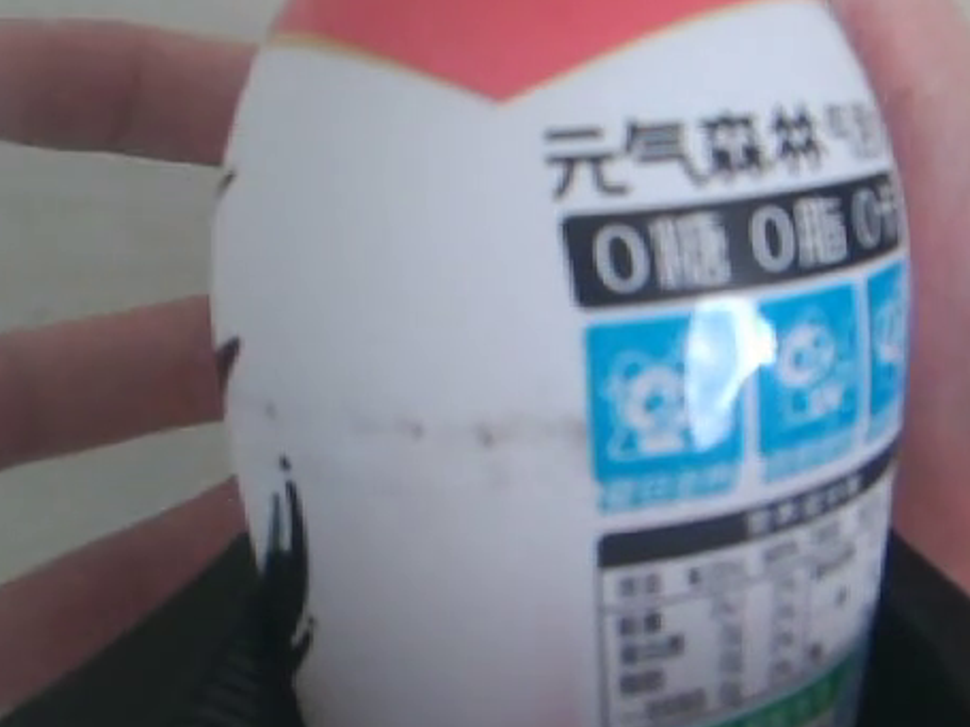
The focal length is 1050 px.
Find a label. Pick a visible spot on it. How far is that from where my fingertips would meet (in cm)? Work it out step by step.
Where the fingertips would meet: pixel (561, 565), depth: about 12.0 cm
Label: pixel (572, 391), depth: about 7.2 cm
Ahead = object depth - fingertip depth = 7.2 - 12.0 = -4.8 cm
Right of the fingertips: about 0.1 cm
Down from the fingertips: about -2.5 cm
Distance = sqrt(ahead^2 + right^2 + down^2) = sqrt((-4.8)^2 + 0.1^2 + (-2.5)^2) = 5.4 cm
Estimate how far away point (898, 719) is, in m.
0.091
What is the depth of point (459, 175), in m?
0.073
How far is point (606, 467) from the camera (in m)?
0.073
